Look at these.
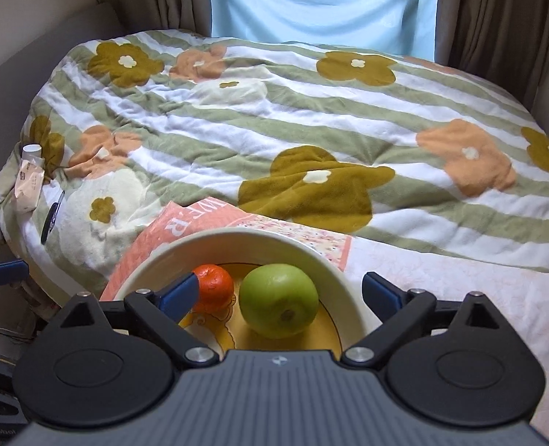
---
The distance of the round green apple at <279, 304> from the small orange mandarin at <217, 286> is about 53 mm.
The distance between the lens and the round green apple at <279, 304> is 167 mm.
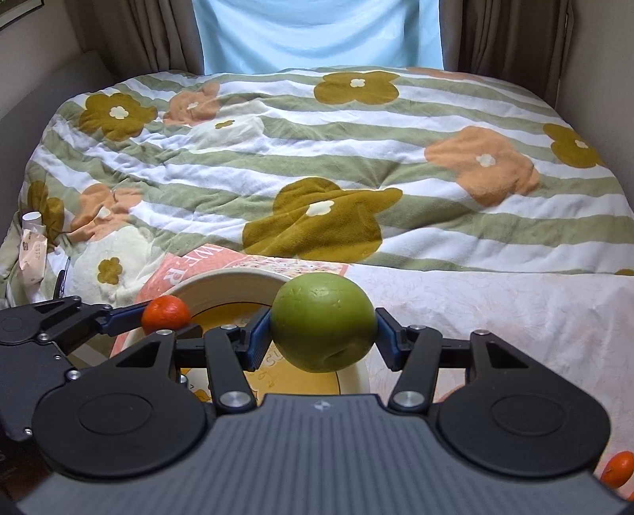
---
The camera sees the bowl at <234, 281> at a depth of 238 mm.
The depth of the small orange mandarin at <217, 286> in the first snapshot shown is 194 mm.
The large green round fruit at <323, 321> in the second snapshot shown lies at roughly 110 mm from the camera.
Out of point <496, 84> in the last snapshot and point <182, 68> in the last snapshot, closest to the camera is point <496, 84> in the last snapshot.
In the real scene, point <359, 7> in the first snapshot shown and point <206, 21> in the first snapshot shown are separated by 792 mm, point to point.
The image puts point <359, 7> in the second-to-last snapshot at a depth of 937 mm.
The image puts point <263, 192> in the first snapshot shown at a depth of 537 mm.
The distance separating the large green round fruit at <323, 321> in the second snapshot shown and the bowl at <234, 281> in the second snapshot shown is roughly 147 mm.
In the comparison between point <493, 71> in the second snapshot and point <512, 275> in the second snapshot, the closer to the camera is point <512, 275> in the second snapshot.
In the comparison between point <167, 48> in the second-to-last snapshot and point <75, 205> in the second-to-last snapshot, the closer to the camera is point <75, 205> in the second-to-last snapshot.
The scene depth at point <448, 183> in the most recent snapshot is 566 mm.
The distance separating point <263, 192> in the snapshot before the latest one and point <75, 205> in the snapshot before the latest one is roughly 462 mm.
